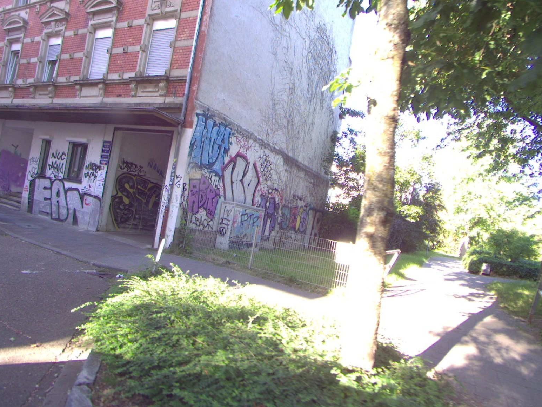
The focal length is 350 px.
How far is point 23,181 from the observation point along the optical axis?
50.5 ft

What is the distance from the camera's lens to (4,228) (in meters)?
9.51

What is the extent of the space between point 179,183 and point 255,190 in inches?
155

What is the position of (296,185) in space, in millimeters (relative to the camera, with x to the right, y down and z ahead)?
(1186, -790, 16203)

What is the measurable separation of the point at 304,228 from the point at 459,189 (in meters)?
32.9

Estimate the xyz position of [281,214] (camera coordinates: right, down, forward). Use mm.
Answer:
(464, 472, 15224)

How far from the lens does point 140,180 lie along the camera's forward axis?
12.4 m

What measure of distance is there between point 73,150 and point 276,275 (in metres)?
8.90

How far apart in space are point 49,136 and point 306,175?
35.6ft

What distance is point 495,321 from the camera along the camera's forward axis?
315 inches

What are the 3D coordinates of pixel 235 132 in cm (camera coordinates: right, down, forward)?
(-117, -223, 1144)

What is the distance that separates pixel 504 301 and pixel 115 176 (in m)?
13.2

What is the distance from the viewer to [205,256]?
367 inches

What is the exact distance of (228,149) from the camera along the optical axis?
37.0 feet

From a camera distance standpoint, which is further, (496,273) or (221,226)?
(496,273)

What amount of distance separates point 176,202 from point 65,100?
6690 mm

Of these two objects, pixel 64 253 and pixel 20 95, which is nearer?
pixel 64 253

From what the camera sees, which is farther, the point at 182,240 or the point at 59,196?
the point at 59,196

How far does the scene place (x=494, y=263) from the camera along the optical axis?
21.4 meters

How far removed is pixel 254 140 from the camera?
12595 mm

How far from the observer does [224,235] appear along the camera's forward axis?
1098cm

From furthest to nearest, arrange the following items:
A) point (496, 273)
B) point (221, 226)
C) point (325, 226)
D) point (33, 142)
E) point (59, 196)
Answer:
point (496, 273) → point (325, 226) → point (33, 142) → point (59, 196) → point (221, 226)

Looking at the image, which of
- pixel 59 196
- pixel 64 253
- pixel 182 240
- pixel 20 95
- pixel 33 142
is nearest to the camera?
pixel 64 253
